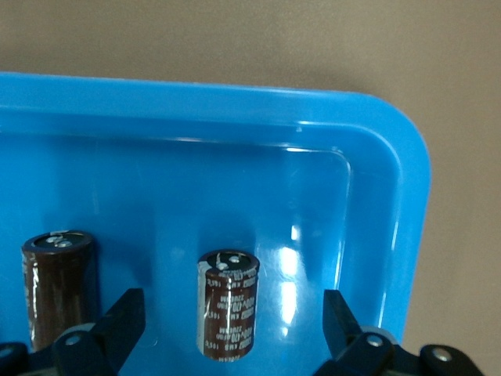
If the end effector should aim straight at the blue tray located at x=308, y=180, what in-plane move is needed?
Right 39 millimeters, up 68 millimeters
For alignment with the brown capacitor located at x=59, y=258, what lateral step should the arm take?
Left 78 millimeters
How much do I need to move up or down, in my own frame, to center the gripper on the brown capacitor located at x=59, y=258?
Up 34 millimeters
